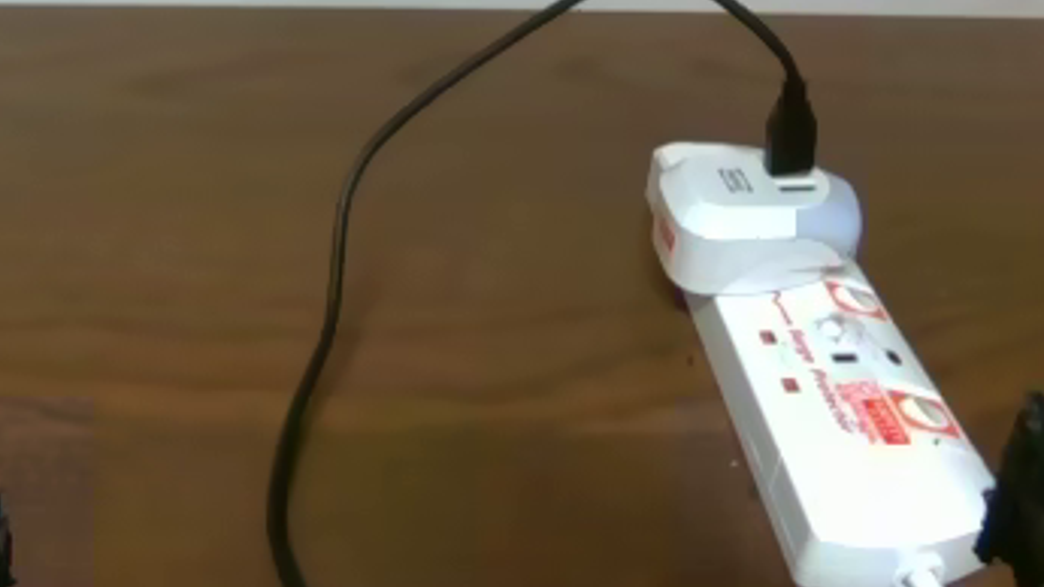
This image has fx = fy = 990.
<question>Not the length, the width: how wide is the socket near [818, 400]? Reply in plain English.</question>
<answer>From the image, the width of the socket near [818, 400] is estimated at 62 millimeters.</answer>
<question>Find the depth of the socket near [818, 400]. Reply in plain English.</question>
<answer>The socket near [818, 400] sits 298 millimeters from the camera.</answer>
